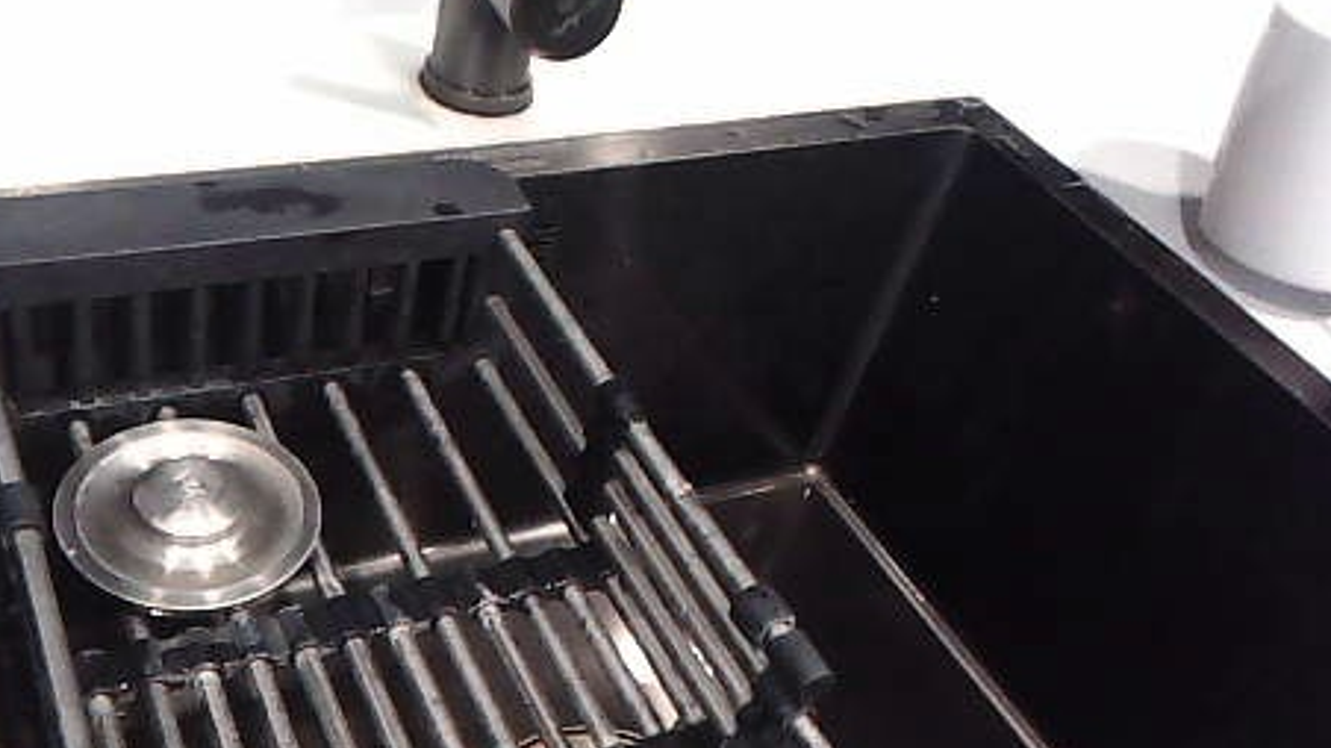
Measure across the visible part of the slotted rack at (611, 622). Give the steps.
True size: about 19.5 cm
Edge pixels: (54, 726), (746, 566)
Size in pixels = sqrt((746 - 54)^2 + (726 - 566)^2) = 710 px
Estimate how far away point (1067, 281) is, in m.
0.560
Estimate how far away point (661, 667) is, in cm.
43.6
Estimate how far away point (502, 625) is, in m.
0.442
